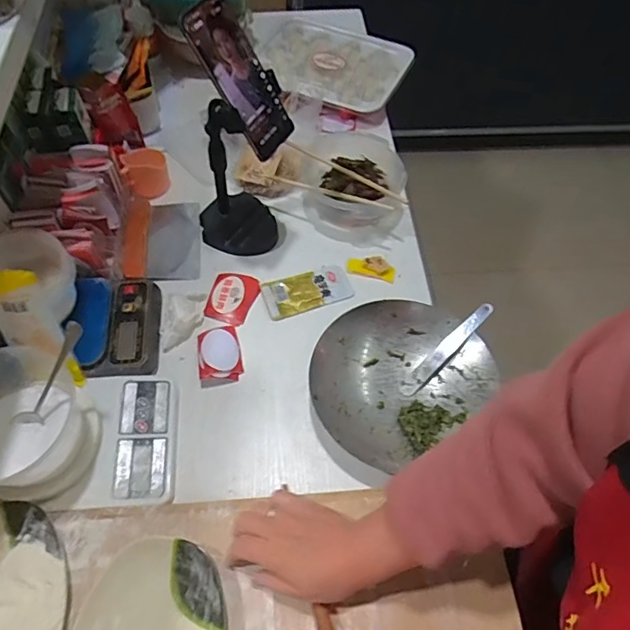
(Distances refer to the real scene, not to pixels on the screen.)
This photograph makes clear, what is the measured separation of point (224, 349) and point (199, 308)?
0.085m

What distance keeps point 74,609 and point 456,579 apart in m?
0.380

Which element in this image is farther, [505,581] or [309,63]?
[309,63]

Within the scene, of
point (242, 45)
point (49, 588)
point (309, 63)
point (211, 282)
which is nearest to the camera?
point (49, 588)

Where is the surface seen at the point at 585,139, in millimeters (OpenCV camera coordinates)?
(1117, -720, 2133)

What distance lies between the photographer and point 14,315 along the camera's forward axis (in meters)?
0.521

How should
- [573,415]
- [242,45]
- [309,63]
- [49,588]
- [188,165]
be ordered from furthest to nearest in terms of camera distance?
[309,63] → [188,165] → [242,45] → [49,588] → [573,415]

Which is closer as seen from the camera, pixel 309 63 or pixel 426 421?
pixel 426 421

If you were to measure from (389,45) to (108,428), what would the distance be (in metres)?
0.842

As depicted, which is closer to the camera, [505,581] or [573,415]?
[573,415]

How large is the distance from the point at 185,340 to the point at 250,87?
31.9cm

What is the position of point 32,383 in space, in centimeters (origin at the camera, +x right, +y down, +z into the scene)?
(-32.4, 7.9, 54.6)

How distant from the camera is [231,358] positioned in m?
0.633

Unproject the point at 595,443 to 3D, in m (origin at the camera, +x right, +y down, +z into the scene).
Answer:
(0.172, 0.079, 0.307)

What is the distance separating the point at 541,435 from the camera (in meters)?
0.330

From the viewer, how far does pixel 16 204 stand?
0.668m

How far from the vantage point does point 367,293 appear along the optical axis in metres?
0.704

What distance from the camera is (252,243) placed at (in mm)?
733

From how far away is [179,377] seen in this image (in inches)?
24.36

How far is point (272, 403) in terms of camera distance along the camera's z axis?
0.614m

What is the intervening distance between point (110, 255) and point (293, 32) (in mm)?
604

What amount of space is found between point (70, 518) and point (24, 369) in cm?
17.2

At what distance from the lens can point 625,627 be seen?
25.7 cm
